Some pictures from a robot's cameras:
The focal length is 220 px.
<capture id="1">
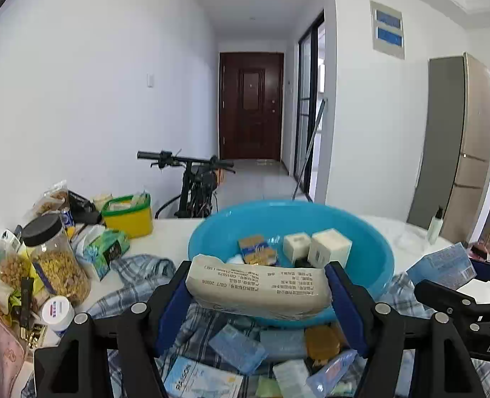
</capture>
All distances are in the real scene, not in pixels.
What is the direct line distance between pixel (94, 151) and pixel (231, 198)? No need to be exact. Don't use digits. Two thousand thirty-five millimetres.
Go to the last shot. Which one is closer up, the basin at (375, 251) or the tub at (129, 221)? The basin.
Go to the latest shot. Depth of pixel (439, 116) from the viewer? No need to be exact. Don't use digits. One thousand one hundred eighty-three millimetres.
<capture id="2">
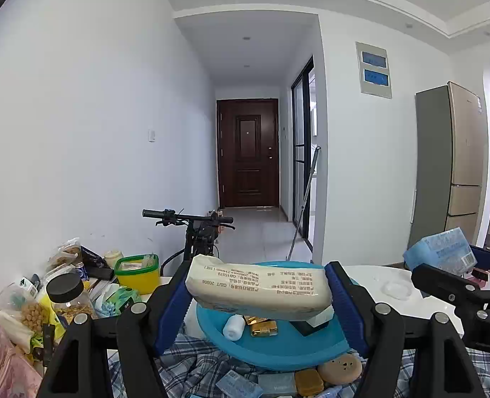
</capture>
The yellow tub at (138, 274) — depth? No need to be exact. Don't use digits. Five hundred thirty-two millimetres.
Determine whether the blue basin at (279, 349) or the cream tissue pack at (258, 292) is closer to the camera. The cream tissue pack.
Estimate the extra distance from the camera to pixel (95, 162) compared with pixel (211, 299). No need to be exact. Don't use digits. Six hundred eighty-two millimetres.
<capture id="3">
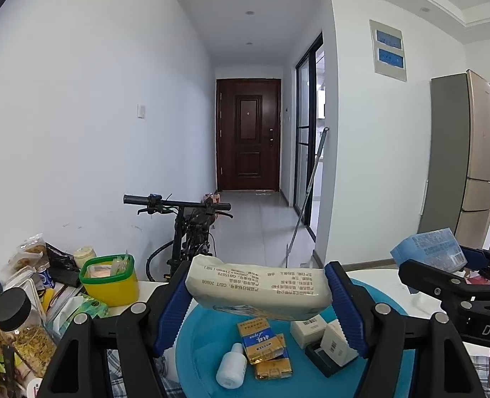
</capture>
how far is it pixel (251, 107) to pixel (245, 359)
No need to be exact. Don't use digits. Four thousand one hundred three millimetres.
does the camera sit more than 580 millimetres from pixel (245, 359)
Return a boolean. False
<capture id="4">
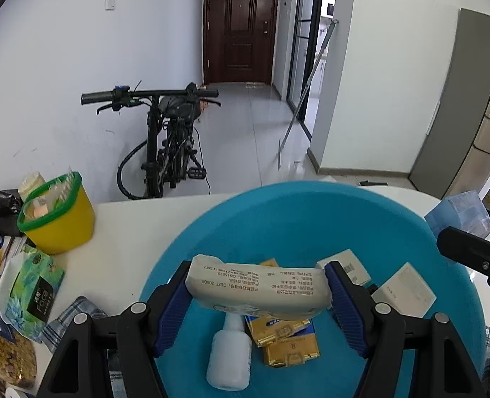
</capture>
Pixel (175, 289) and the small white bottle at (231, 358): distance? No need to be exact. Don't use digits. One hundred twenty-one millimetres.
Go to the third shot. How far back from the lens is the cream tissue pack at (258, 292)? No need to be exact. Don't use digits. Ninety-six millimetres.
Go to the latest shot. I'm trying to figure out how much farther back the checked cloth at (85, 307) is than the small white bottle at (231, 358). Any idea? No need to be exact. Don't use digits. Thirty-eight millimetres.
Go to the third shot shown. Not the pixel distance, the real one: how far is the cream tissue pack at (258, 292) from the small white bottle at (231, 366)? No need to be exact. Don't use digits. Two hundred forty-seven millimetres.
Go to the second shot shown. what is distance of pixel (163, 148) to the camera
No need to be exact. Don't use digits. One thousand five hundred ninety-one millimetres.
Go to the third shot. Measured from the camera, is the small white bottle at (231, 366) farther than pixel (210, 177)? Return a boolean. False
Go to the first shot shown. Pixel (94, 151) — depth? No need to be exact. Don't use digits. Seven hundred forty-seven millimetres.
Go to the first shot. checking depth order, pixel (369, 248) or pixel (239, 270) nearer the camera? Pixel (239, 270).
